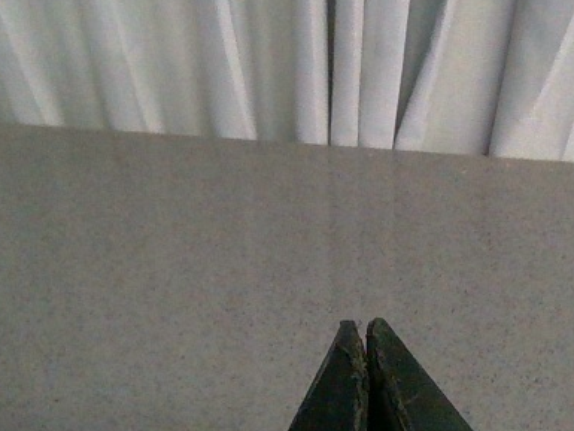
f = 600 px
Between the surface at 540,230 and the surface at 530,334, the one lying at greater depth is the surface at 540,230.
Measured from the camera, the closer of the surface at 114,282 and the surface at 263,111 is the surface at 114,282.
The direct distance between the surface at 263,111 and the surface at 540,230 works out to 13.1 in.
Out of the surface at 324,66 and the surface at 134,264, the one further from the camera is the surface at 324,66.
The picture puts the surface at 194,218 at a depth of 21.9 in.
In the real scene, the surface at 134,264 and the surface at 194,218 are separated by 3.1 in, point to point.
